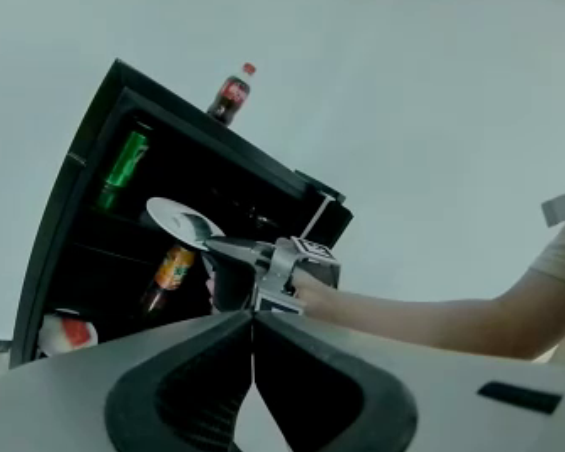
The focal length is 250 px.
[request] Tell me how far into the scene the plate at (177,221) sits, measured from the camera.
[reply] 356mm
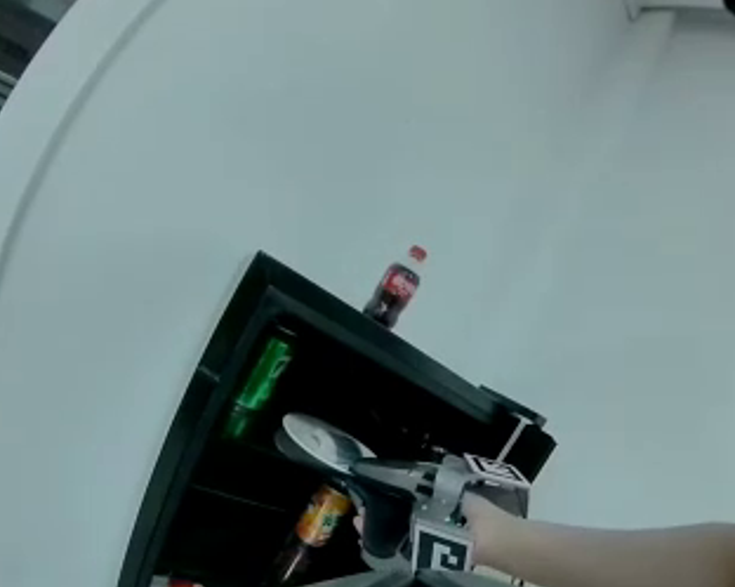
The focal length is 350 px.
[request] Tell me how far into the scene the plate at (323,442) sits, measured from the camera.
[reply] 399mm
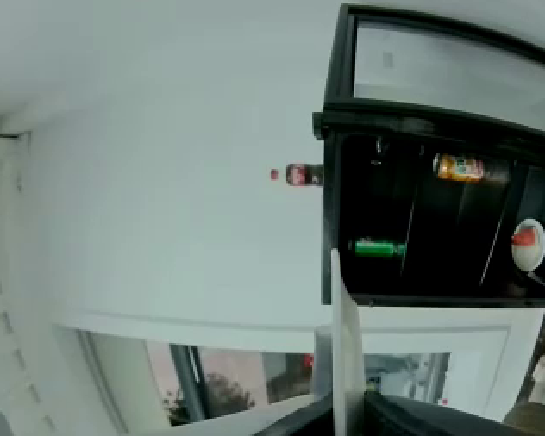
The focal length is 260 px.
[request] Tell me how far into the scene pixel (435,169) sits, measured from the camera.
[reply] 537mm
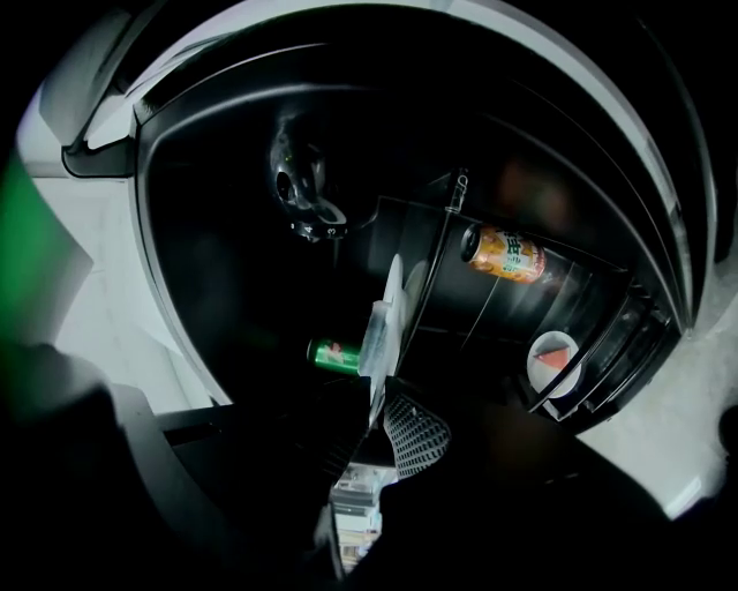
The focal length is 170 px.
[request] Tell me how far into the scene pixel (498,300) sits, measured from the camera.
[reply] 316mm
